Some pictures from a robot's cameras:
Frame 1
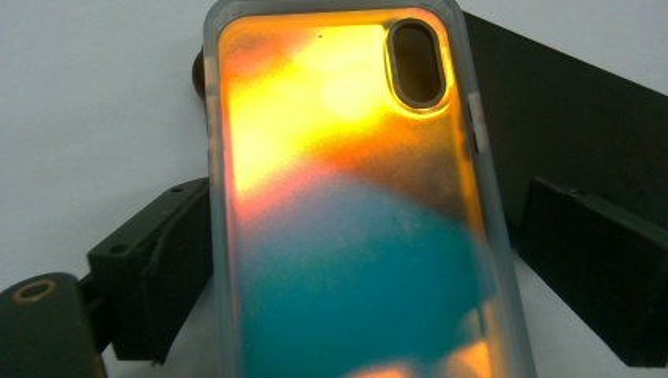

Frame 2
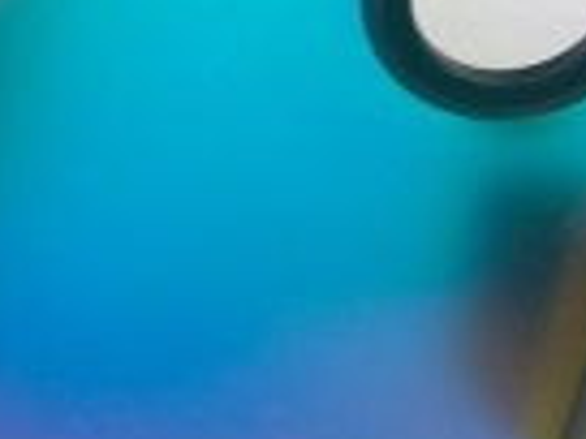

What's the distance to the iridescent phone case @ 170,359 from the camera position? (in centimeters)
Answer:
7.8 centimeters
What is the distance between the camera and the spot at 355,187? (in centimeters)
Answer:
7.3 centimeters
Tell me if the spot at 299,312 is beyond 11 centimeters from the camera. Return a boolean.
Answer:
False
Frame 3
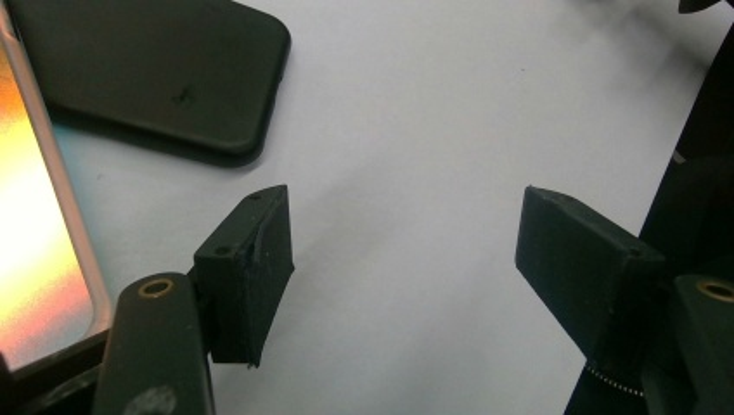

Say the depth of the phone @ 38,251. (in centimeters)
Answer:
10.9 centimeters
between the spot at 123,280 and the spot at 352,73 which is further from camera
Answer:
The spot at 352,73
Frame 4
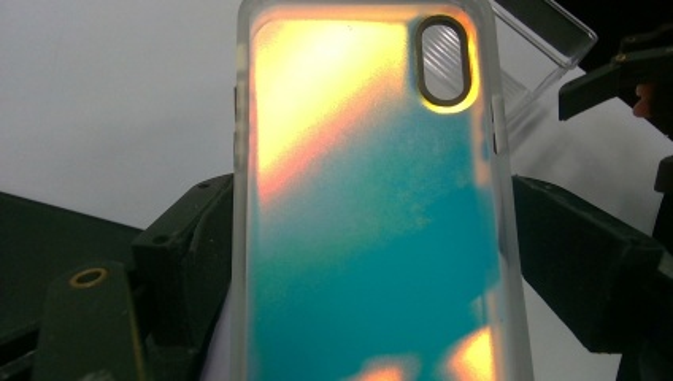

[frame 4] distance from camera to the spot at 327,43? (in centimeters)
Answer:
8.5 centimeters
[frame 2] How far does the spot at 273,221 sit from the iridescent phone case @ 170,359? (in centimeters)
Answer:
1.5 centimeters
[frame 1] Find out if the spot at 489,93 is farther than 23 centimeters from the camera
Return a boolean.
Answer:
False
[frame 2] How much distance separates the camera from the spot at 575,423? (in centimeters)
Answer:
8.8 centimeters
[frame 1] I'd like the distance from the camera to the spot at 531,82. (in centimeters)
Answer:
11.9 centimeters
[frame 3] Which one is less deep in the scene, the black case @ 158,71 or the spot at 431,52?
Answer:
The black case @ 158,71
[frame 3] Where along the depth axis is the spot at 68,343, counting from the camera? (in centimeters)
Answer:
10.6 centimeters
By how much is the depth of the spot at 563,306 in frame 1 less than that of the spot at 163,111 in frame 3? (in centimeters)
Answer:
3.2 centimeters
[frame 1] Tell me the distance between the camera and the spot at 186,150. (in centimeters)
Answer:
10.7 centimeters
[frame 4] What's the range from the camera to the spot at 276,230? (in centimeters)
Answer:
7.9 centimeters
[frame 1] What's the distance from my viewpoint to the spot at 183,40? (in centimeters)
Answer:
12.2 centimeters
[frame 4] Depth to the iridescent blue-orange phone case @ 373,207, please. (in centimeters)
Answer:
8.1 centimeters
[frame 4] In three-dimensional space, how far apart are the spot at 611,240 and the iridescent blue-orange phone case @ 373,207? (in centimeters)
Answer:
4.9 centimeters
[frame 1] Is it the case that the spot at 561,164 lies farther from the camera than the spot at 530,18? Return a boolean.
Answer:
False
